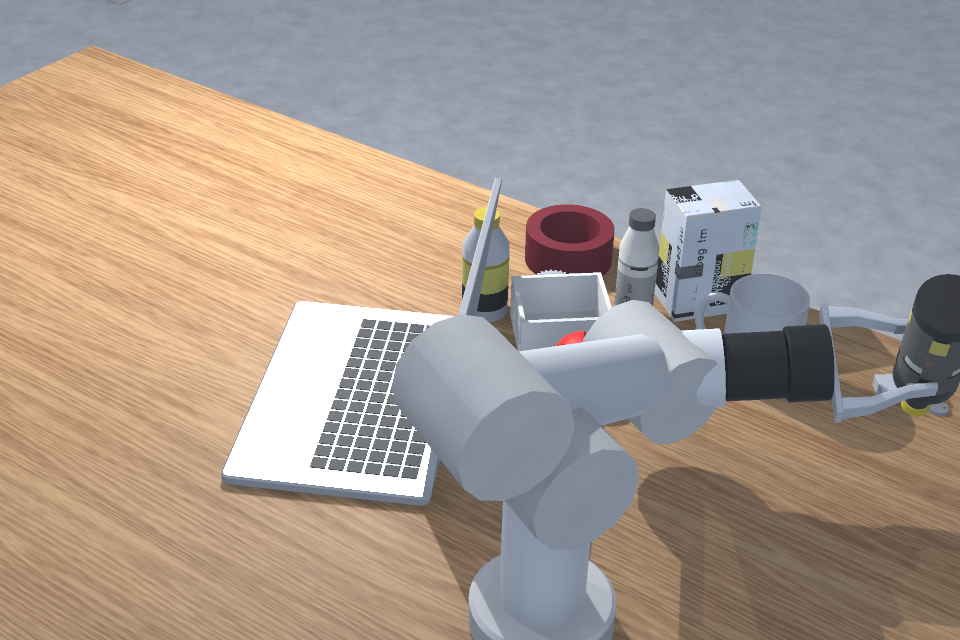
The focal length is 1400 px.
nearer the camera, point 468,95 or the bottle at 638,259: the bottle at 638,259
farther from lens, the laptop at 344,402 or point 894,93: point 894,93
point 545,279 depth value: 1.64 m
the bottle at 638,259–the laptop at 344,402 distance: 0.38 m
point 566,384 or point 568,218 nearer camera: point 566,384
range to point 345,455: 1.44 m
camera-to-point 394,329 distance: 1.62 m
